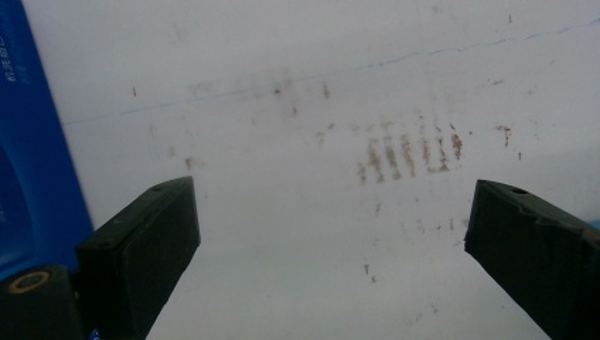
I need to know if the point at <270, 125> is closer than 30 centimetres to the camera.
Yes
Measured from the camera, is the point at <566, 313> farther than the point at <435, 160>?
No
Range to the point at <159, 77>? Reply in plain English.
The point at <159, 77> has a depth from the camera of 20.0 centimetres.
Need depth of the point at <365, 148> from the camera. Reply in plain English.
In camera coordinates, the point at <365, 148> has a depth of 20.6 centimetres.
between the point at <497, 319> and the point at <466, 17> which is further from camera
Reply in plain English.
Depth comparison of the point at <497, 319> and the point at <466, 17>: the farther is the point at <497, 319>.
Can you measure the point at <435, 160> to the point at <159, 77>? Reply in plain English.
Measured point to point, the point at <435, 160> and the point at <159, 77> are 19.1 centimetres apart.
